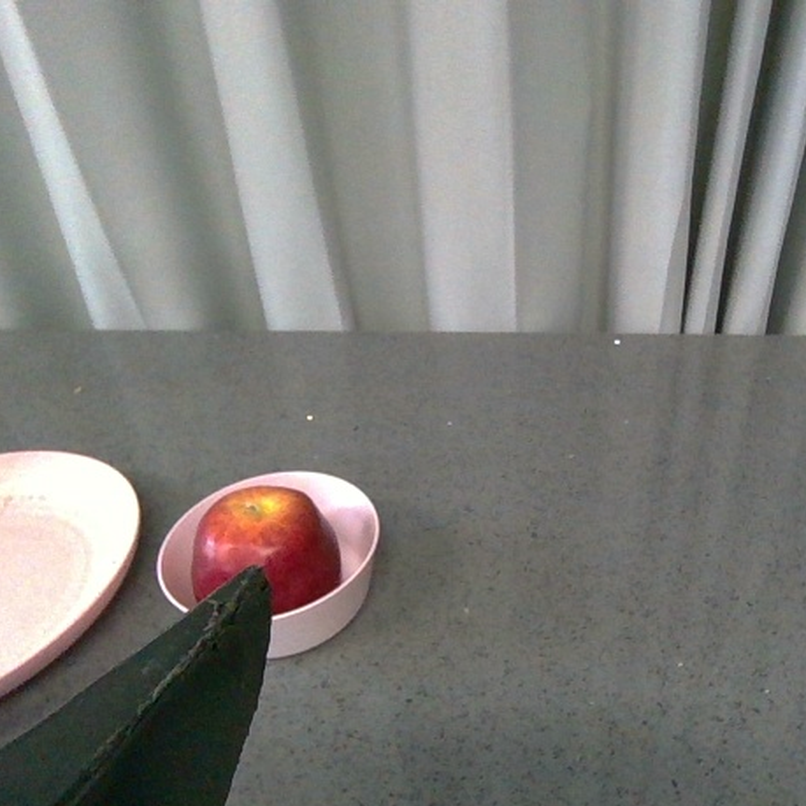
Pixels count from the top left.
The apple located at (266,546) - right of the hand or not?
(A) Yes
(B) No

B

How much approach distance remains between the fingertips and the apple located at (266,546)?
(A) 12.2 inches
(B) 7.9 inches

B

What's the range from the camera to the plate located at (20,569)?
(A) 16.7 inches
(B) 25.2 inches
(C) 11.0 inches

A

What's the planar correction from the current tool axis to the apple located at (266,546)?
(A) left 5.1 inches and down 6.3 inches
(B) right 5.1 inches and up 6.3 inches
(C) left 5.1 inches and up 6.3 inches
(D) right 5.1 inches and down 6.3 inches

A

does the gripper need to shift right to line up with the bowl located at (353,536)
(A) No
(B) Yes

A

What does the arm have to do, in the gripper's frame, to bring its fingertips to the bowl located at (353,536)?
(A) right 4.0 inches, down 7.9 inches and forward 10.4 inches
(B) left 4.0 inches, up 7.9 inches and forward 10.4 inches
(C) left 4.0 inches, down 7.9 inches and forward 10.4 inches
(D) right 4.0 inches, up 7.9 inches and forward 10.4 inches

C

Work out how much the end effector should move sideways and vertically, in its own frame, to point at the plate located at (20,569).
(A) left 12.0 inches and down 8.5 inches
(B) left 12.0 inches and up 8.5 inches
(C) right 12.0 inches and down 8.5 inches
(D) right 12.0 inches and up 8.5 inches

A

